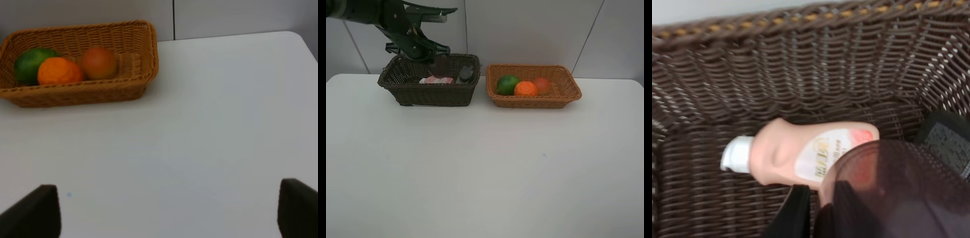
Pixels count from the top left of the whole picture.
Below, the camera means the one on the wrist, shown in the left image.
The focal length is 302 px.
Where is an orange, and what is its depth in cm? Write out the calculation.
Pixel: (58, 71)
Edge pixels: (38, 72), (80, 69)
Apparent span = √((80 - 38)² + (72 - 69)²) = 42 px
True span ≈ 6.7 cm
Distance = focal length × true span / apparent span = 302 × 6.7 / 42 = 48.2 cm
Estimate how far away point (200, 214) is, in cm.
39.1
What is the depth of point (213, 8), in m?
0.605
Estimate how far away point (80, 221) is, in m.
0.396
